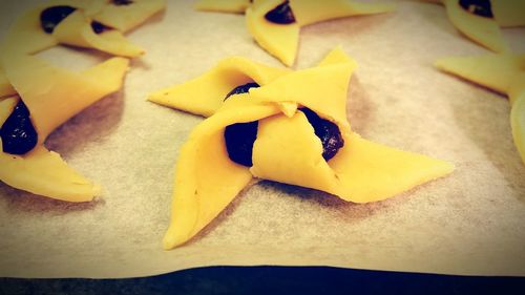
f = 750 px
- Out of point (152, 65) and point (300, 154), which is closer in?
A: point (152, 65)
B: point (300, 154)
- B
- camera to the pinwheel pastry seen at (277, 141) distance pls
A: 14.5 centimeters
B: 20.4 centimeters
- B
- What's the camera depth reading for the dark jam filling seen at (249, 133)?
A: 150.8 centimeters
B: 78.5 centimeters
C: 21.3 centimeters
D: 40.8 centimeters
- C
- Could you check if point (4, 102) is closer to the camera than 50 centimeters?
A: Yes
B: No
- A
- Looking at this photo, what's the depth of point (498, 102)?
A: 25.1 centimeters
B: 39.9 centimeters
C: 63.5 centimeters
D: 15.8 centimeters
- A
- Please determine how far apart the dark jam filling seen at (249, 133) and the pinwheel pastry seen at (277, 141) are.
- 1.2 centimeters
